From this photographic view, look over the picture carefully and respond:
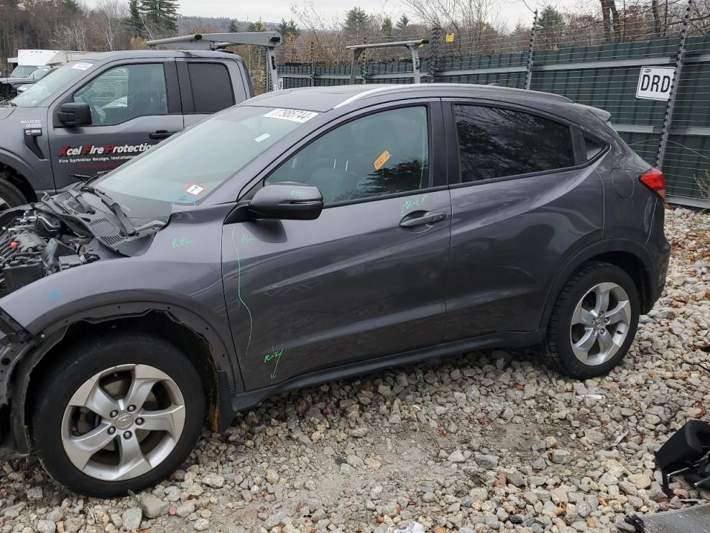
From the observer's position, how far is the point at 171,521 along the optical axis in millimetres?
2881

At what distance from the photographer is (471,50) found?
15.5 meters

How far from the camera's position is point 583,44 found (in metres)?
12.2

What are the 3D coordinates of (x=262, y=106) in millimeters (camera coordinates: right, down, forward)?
(-551, -951, 3920)

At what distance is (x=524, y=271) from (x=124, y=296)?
2.25 metres

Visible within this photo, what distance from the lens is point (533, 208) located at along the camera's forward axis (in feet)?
12.7

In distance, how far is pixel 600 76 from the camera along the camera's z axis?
425 inches

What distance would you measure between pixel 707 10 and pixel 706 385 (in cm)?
923

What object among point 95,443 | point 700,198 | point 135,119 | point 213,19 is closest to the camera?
point 95,443

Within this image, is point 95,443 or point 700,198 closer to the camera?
point 95,443

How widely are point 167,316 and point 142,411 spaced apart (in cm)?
44

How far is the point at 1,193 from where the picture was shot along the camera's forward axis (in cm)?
600

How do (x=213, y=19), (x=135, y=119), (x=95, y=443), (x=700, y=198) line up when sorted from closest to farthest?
(x=95, y=443) → (x=135, y=119) → (x=700, y=198) → (x=213, y=19)

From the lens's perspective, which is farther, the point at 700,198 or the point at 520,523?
the point at 700,198

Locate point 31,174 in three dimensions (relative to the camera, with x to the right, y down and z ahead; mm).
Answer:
(-3098, -881, 6159)

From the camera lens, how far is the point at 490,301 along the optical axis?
3800 mm

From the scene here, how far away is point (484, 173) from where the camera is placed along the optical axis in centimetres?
379

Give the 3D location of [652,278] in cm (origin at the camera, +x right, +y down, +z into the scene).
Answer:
(192, 8, 438)

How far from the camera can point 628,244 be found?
4.19 m

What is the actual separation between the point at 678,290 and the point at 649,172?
2.37 meters

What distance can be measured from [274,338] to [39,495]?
131cm

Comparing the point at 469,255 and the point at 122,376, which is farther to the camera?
the point at 469,255

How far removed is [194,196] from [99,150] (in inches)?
150
